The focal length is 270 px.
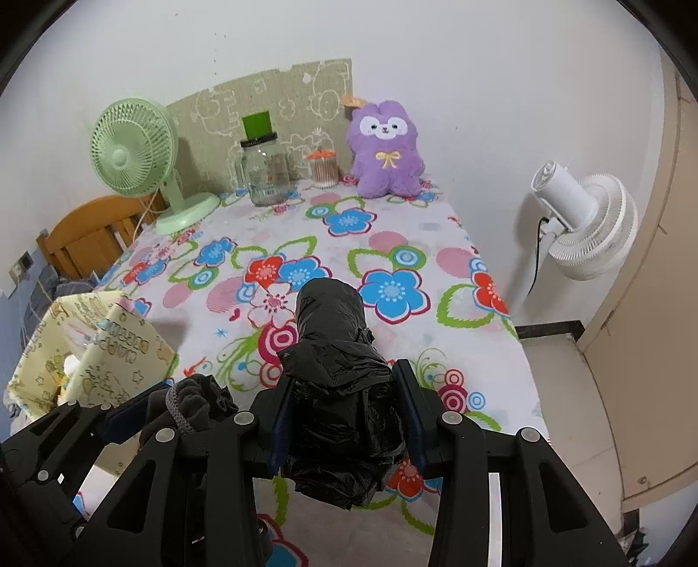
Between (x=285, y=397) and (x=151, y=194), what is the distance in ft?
2.560

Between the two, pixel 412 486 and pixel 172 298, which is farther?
pixel 172 298

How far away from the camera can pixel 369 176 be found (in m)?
0.449

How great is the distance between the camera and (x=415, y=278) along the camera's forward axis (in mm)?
303

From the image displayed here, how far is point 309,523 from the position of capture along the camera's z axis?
0.136m

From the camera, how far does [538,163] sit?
0.506m

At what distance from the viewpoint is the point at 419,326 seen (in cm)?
25.4

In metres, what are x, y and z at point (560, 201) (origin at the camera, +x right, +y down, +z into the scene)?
(0.457, -0.208, 0.410)

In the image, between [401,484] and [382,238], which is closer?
[401,484]

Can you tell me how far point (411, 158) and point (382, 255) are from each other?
0.237m

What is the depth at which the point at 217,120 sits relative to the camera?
18.86 inches

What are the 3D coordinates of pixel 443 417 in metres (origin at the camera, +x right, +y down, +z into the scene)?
(0.030, 0.037, 0.075)

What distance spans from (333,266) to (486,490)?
304mm

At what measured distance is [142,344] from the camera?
199 mm

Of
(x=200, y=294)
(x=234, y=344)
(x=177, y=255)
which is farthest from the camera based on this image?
(x=177, y=255)

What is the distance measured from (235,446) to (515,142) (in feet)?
2.455

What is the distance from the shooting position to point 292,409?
0.299ft

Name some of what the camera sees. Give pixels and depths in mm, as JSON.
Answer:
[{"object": "pouch", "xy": [201, 399], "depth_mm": 102}]
